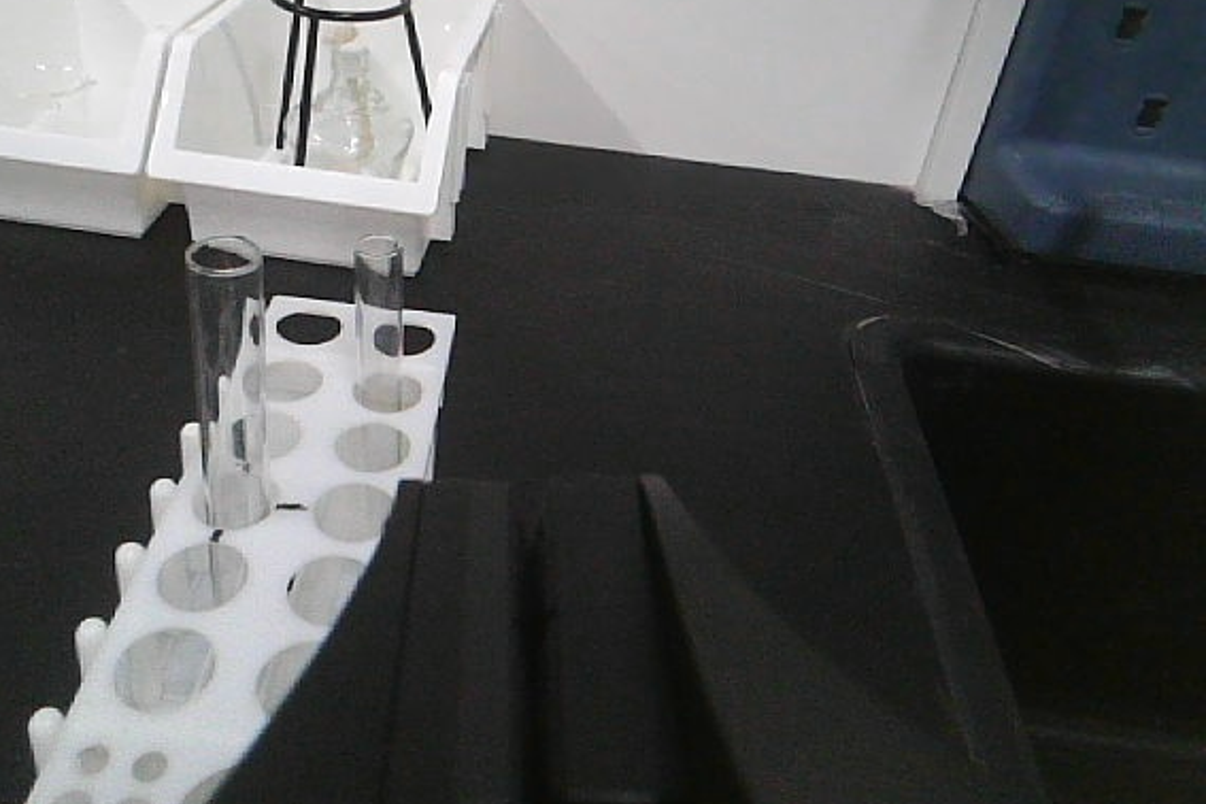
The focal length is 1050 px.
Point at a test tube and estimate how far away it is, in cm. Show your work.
Pixel: (224, 266)
Edges: (196, 383), (262, 381)
Span in pixels = sqrt((262 - 196)**2 + (383 - 381)**2) = 66 px
Actual span ~ 1.6 cm
Depth = focal length * actual span / span in pixels = 1050 * 1.6 / 66 = 25.5 cm
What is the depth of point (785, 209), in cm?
71.6
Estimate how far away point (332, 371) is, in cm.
36.2
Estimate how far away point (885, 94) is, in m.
0.736
